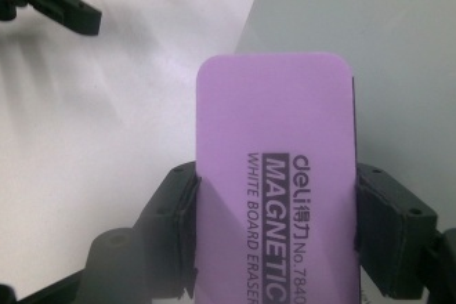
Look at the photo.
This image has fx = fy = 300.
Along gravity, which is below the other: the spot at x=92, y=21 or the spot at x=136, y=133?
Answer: the spot at x=136, y=133
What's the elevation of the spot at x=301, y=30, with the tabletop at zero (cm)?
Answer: ~7.6 cm
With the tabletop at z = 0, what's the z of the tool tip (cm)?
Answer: ~8.0 cm
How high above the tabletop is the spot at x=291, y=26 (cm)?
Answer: ~7.4 cm
